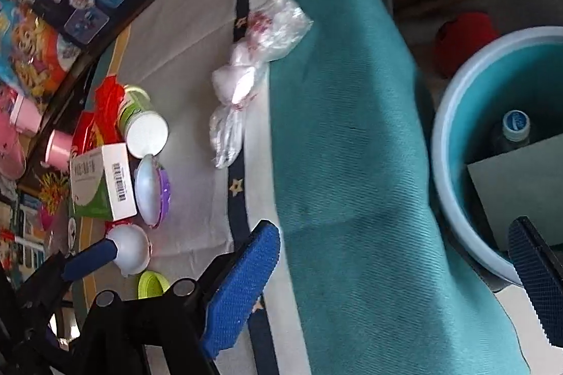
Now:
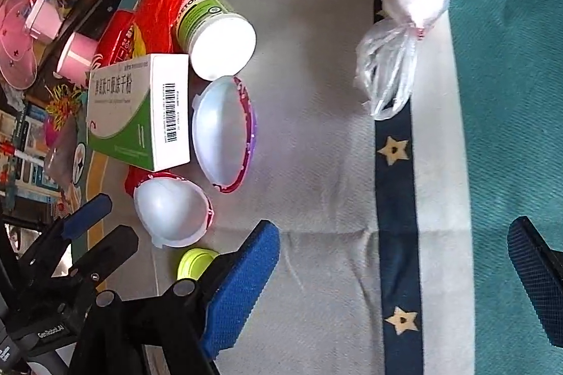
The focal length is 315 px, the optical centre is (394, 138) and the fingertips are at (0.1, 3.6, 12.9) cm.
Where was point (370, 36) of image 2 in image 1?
[215, 114]
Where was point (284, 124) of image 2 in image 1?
[185, 180]
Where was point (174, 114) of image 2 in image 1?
[122, 183]
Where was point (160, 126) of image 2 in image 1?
[113, 191]
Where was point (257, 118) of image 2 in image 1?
[170, 179]
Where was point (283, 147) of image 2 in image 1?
[186, 195]
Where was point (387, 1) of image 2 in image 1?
[216, 90]
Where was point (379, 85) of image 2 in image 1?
[222, 145]
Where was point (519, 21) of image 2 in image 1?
[312, 75]
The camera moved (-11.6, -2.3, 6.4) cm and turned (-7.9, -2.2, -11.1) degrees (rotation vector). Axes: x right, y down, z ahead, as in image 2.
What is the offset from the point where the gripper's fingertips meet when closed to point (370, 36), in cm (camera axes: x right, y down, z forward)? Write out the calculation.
Match in image 1: (215, 114)
Lens distortion: too large to triangulate
Depth by eye ~ 16.2 cm
Right of the camera ~ -1.3 cm
Down from the camera ~ -5.5 cm
From the fingertips = (right, down, depth) - fingertips = (-1.3, -5.5, 16.2) - (0.1, 3.6, 12.9) = (-1.4, -9.1, 3.3) cm
Is that point where the fingertips would close? no
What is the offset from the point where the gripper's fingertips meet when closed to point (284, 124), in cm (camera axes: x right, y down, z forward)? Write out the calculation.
Match in image 1: (185, 180)
Lens distortion: too large to triangulate
Depth by eye ~ 18.5 cm
Right of the camera ~ -6.8 cm
Down from the camera ~ -0.9 cm
From the fingertips = (right, down, depth) - fingertips = (-6.8, -0.9, 18.5) - (0.1, 3.6, 12.9) = (-6.9, -4.5, 5.6) cm
Is that point where the fingertips would close? no
